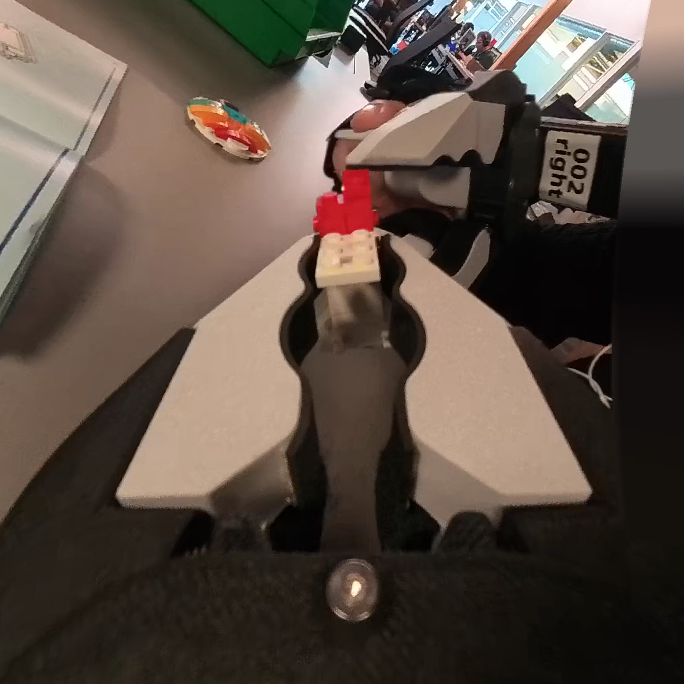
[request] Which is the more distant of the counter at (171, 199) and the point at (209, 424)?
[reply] The counter at (171, 199)
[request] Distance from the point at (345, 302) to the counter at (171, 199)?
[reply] Around 0.159 metres
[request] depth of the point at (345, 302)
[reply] Around 0.127 metres
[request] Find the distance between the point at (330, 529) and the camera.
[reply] Around 0.185 metres
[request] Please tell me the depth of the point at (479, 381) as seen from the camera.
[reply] Around 0.083 metres
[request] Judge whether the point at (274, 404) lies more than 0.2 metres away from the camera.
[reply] No
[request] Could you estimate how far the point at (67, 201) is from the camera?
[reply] Around 0.194 metres
